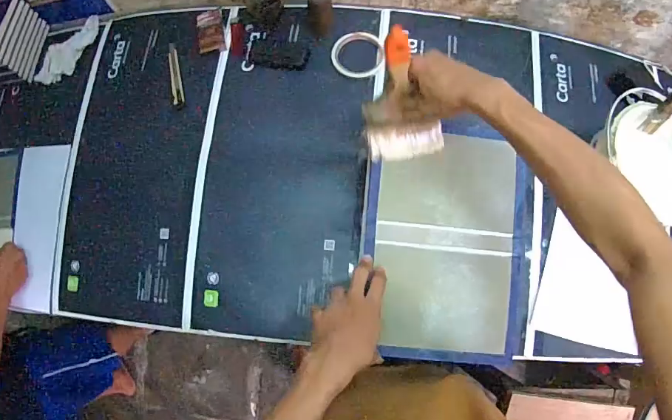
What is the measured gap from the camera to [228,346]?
1511mm

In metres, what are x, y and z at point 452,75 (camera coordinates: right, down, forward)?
(0.121, -0.146, 0.459)

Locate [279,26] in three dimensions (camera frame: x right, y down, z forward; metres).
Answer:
(-0.111, -0.353, 0.816)

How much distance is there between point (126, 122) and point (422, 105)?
590 millimetres

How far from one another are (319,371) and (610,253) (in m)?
0.307

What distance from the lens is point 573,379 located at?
58.10 inches

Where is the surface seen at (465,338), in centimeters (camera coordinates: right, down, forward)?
(18.2, 17.9, 60.3)

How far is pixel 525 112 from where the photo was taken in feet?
1.353

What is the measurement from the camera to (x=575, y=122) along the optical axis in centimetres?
74.2

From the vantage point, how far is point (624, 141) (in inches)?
23.44

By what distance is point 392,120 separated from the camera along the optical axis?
559 mm

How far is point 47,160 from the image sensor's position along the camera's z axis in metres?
0.817

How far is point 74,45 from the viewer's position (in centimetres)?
86.2

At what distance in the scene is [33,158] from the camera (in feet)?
2.703
